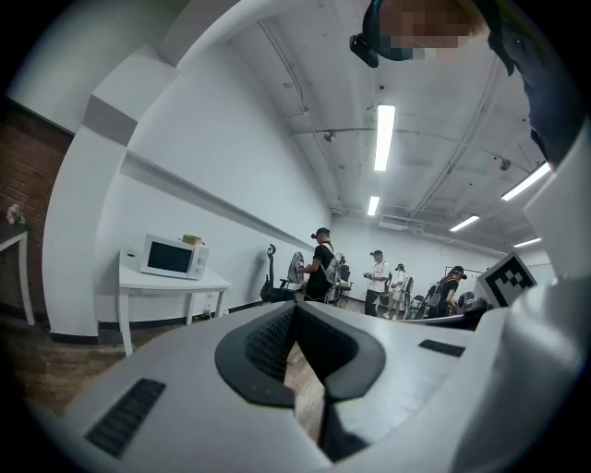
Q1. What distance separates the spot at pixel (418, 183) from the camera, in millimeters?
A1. Maybe 2618 millimeters.

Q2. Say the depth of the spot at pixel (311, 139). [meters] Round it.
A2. 2.27 meters.

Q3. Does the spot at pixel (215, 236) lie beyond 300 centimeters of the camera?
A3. nope

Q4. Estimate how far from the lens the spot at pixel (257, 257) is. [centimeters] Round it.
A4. 223 centimeters from the camera.

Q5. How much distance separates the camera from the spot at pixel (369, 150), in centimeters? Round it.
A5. That's 230 centimeters.

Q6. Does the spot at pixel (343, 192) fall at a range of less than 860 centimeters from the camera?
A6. yep

